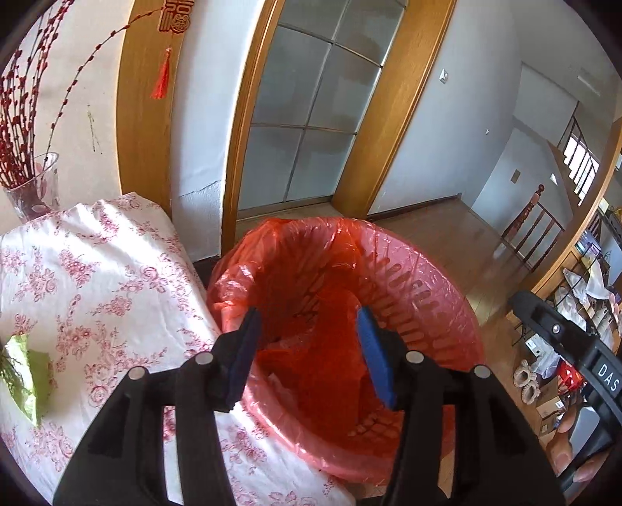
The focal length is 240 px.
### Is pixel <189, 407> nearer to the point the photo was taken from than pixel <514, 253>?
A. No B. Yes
B

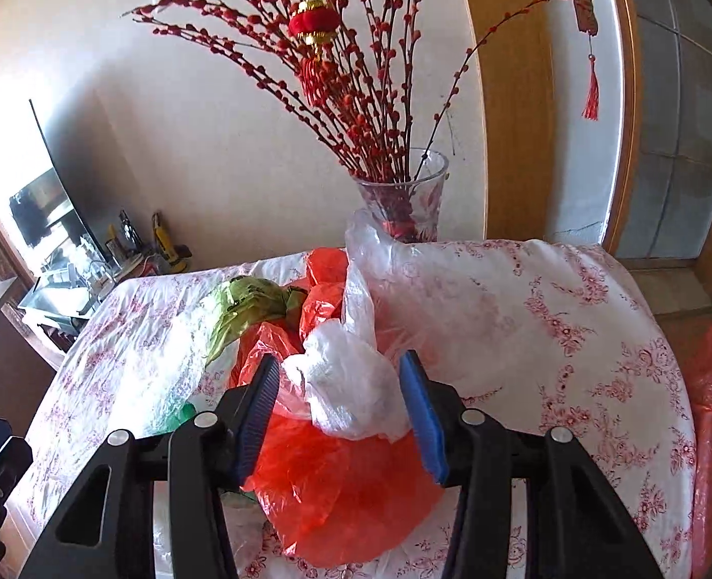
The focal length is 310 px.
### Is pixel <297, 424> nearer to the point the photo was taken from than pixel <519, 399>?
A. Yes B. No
A

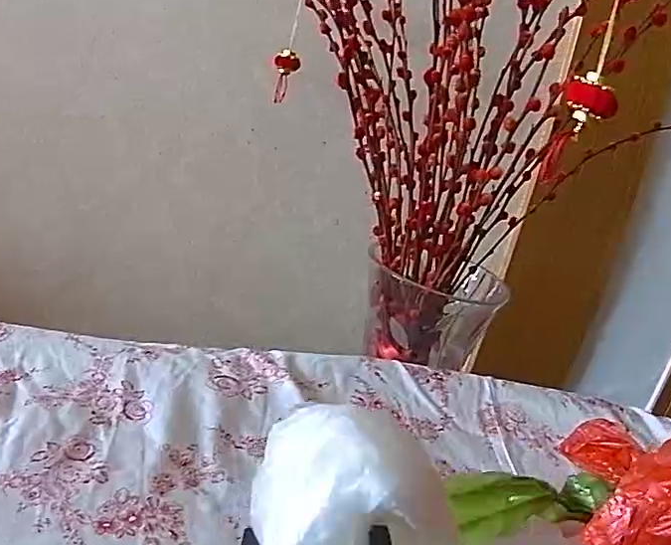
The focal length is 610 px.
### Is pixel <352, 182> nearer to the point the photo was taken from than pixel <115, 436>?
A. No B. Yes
A

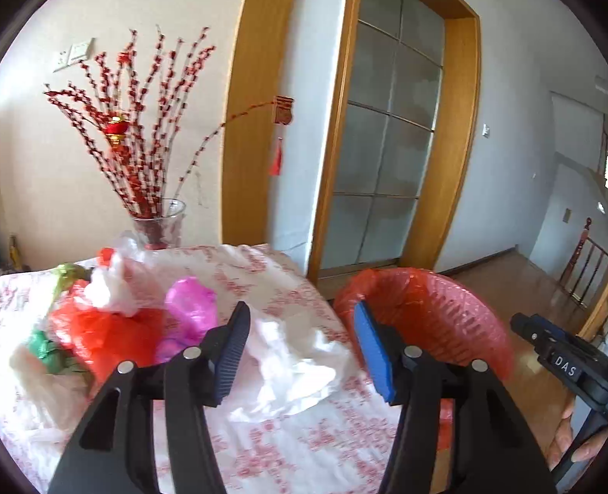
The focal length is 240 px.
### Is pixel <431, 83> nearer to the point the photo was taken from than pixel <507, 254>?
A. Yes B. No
A

